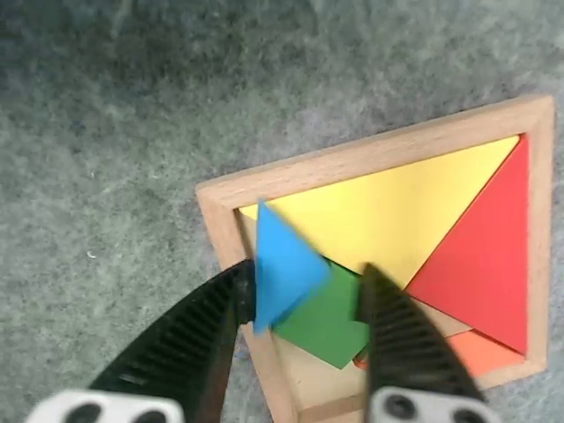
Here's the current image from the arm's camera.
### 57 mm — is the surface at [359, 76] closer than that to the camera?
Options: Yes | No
No

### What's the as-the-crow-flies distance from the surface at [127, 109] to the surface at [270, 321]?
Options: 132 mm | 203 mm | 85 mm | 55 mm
85 mm

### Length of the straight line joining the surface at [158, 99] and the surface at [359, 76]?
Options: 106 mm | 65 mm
65 mm

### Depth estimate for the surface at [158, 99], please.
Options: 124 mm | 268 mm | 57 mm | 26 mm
124 mm

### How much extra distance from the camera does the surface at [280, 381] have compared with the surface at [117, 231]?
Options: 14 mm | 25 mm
25 mm

